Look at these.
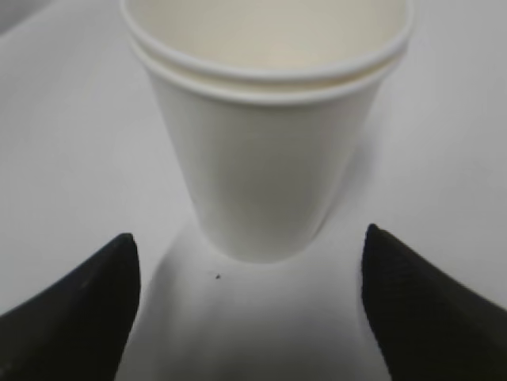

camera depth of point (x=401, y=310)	96mm
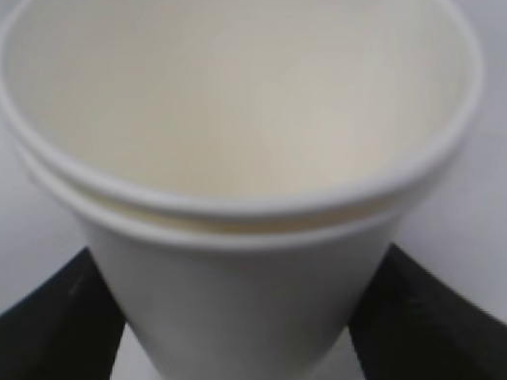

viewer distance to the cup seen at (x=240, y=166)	136mm
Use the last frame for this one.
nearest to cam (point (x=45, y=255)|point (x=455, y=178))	point (x=45, y=255)
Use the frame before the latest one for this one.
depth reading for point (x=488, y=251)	150mm
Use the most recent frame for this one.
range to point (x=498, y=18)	282mm
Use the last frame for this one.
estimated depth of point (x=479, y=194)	193mm
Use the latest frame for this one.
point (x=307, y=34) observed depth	109mm
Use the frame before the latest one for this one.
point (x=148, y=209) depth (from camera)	161mm
